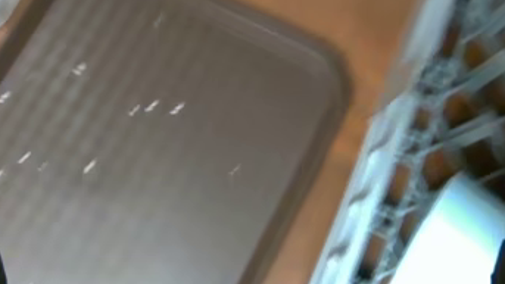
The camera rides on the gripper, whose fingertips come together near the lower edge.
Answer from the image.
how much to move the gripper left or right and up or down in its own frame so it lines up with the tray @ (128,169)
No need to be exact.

It's 11 cm left and 15 cm down.

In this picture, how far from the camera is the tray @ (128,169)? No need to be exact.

The tray @ (128,169) sits about 41 cm away.

